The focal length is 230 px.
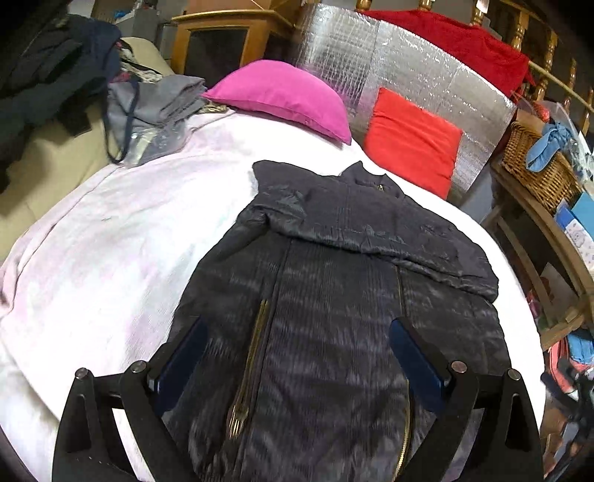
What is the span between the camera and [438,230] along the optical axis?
383 mm

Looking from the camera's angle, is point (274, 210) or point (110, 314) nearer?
point (110, 314)

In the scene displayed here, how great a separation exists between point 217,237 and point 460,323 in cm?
38.0

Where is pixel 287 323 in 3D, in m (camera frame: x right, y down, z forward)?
(-0.009, 0.070, 0.223)

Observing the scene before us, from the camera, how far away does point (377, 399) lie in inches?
7.11

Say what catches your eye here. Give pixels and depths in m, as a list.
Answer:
- white bed [130,230]: 0.272 m

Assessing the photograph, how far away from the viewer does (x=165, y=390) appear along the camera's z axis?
0.199 feet

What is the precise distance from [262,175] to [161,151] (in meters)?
0.294

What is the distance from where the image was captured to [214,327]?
19.5 centimetres

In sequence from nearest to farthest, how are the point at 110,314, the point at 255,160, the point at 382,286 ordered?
the point at 110,314 → the point at 382,286 → the point at 255,160

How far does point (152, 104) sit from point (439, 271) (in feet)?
2.247

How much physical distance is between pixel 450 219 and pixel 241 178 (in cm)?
60.1

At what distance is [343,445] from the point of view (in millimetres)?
142

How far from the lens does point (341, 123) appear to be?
1.623 ft

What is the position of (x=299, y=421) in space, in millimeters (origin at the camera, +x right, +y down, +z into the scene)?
(3, 140, 154)

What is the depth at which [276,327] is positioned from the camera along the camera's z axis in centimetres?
21.8

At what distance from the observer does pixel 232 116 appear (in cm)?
51.0

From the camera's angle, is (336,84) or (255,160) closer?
(255,160)
